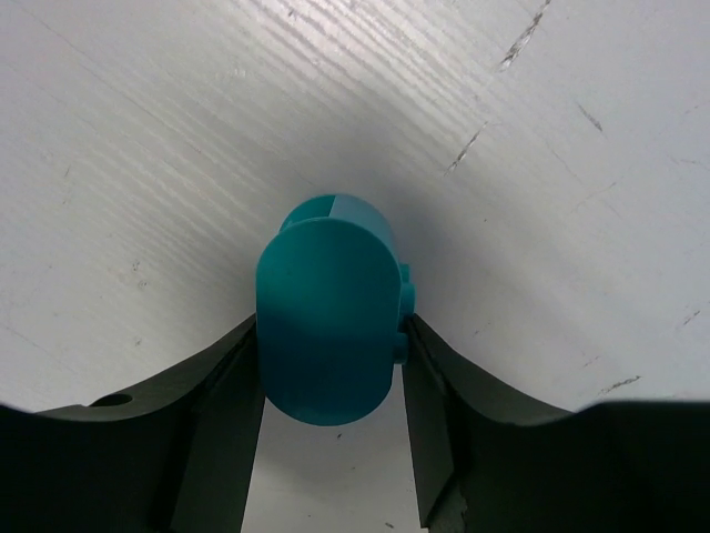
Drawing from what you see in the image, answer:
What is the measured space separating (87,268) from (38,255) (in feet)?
0.053

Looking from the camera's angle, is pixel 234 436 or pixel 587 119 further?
pixel 587 119

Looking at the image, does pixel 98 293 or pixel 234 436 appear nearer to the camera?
pixel 234 436

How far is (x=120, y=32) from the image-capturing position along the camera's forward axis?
0.399 feet

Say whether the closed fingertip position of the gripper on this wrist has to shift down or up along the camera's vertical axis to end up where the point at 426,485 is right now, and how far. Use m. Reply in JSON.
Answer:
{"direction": "down", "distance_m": 0.030}

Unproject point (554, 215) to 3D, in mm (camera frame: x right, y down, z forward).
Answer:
(64, -19, 140)

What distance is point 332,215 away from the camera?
107 millimetres

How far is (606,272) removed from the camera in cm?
14.7

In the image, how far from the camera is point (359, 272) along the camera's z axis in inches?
4.29

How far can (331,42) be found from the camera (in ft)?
0.402

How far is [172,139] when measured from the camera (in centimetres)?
13.2

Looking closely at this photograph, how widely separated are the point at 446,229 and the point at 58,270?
13.1 cm

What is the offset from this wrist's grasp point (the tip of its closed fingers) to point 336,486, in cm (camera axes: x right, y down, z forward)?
(-0.1, 7.2, 2.9)

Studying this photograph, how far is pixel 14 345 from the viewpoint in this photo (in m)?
0.156

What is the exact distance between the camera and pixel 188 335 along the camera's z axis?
15.5 centimetres

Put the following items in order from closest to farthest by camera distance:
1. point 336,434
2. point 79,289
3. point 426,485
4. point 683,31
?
point 426,485 → point 683,31 → point 79,289 → point 336,434

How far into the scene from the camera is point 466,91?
12.7 centimetres

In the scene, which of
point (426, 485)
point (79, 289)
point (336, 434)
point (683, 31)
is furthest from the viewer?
point (336, 434)

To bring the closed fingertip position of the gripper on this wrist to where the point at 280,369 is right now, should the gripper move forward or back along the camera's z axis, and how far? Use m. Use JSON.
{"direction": "back", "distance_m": 0.031}

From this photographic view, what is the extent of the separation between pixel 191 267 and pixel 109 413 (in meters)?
0.090

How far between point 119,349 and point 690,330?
0.207 metres

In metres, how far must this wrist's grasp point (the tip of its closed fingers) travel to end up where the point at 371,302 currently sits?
0.040

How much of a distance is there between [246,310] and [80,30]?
9.5 cm

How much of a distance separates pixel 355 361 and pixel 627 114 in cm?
10.9

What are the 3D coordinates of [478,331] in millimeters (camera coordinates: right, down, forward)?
(44, 21, 154)

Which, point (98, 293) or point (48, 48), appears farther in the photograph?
point (98, 293)

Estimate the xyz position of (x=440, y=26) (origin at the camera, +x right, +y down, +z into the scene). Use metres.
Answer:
(0.024, -0.069, 0.121)
